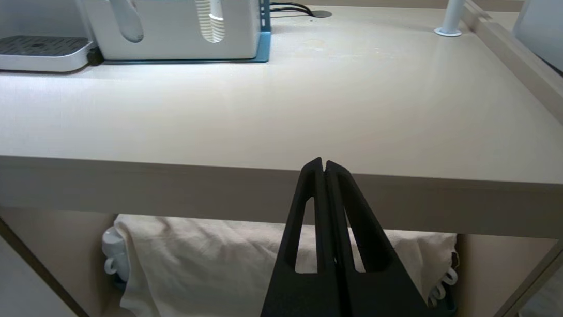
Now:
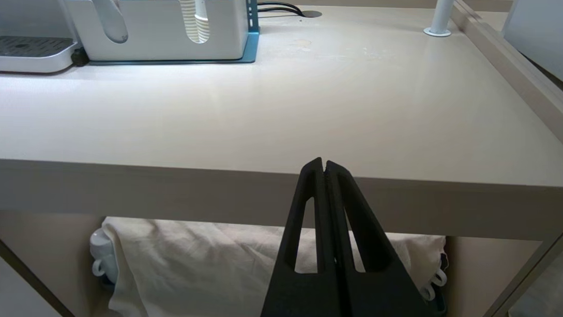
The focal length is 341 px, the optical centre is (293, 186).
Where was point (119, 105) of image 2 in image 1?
[136, 103]
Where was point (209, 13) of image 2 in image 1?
[224, 13]
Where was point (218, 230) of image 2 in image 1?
[230, 229]
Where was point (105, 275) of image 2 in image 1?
[117, 274]
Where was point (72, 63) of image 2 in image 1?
[87, 63]
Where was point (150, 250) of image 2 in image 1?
[162, 248]
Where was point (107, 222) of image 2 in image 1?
[119, 220]
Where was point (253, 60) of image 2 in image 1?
[266, 60]
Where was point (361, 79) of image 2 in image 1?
[375, 79]
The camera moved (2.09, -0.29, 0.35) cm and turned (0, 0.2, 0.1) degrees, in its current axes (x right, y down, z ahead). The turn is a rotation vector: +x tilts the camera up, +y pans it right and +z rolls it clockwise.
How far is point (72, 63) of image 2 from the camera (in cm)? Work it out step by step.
Match in image 1: (87, 63)
Lens distortion: small
Corrected for the turn = (87, 63) rotated by (0, -0.2, -0.1) degrees = (85, 63)
Shift in x = 85 - 72 = 13 px
Pixels from centre = 85 - 293 = -208 px
Depth = (focal length * move right - pixels from centre * move ahead) / shift = (341 * 2.09 - (-208) * 0.35) / 13 = (712.69 - (-72.8)) / 13 = 785.49 / 13 = 60.4 cm
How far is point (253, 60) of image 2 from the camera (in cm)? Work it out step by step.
Match in image 1: (266, 60)
Lens distortion: small
Corrected for the turn = (266, 60) rotated by (0, -0.2, -0.1) degrees = (265, 60)
Shift in x = 265 - 253 = 12 px
Pixels from centre = 265 - 293 = -28 px
Depth = (focal length * move right - pixels from centre * move ahead) / shift = (341 * 2.09 - (-28) * 0.35) / 12 = (712.69 - (-9.8)) / 12 = 722.49 / 12 = 60.2 cm
